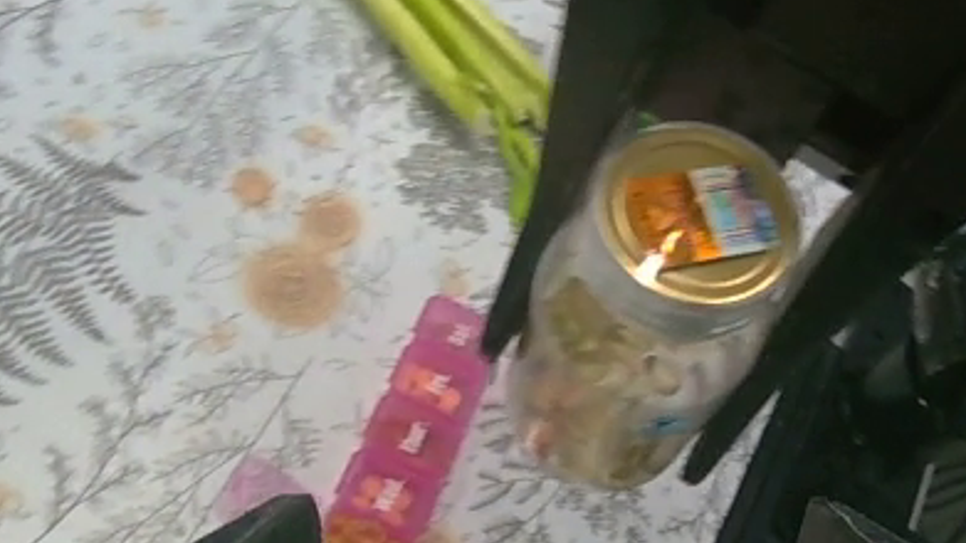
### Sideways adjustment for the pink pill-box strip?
Left by 7 cm

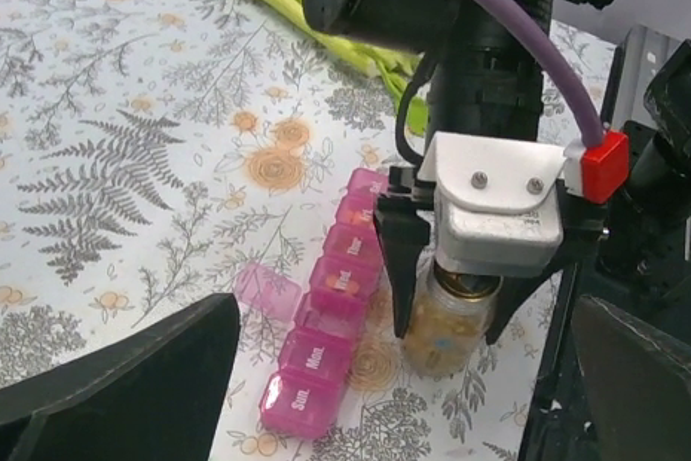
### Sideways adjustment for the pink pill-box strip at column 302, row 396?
Left by 6 cm

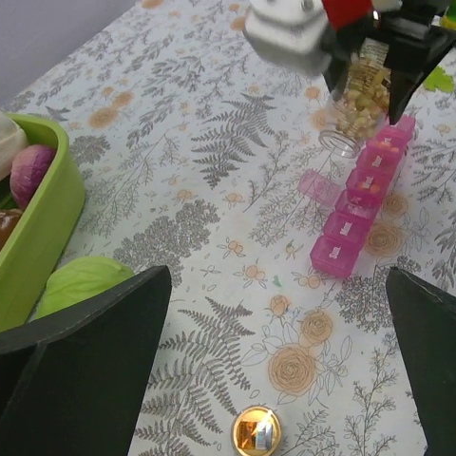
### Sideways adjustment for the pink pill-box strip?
Right by 5 cm

